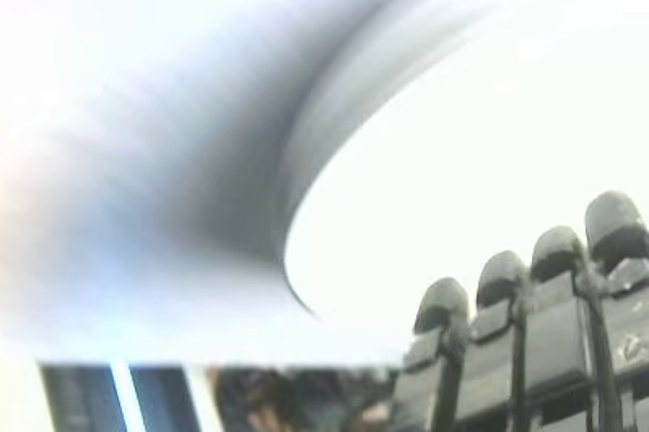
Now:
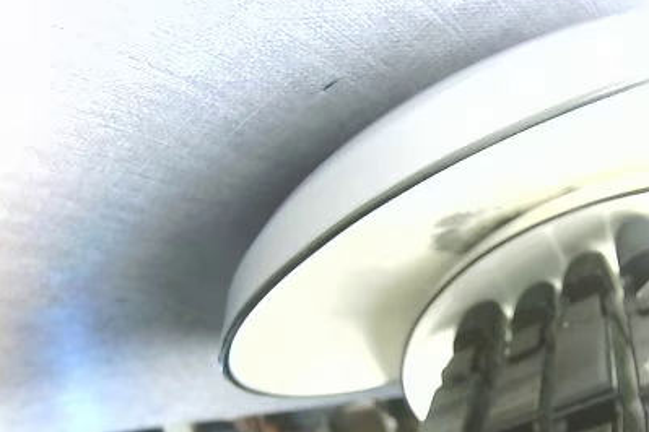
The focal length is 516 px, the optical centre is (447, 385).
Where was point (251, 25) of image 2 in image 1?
out of view
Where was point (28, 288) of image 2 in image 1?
[96, 190]
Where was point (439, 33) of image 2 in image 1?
out of view
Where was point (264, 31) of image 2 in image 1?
out of view
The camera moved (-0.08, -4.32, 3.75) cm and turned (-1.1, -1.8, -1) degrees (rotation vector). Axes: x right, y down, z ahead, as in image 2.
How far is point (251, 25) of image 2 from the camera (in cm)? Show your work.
Match in image 1: out of view, so can't triangulate
Depth ≈ 8.4 cm
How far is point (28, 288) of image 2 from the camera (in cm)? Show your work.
Match in image 1: (96, 190)
Lens distortion: too large to triangulate
Depth ≈ 12.6 cm
